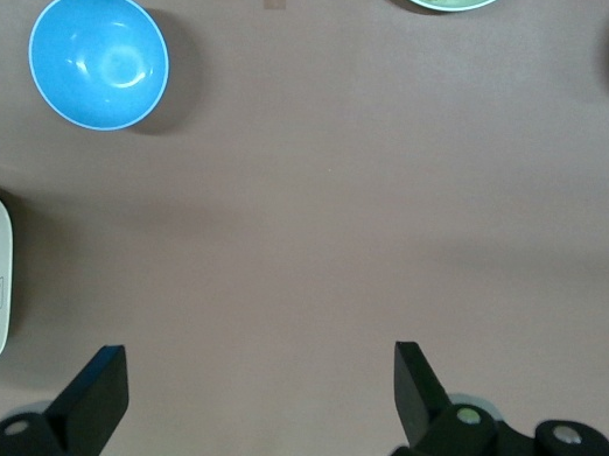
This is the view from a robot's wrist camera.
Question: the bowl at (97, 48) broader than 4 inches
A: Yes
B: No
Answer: A

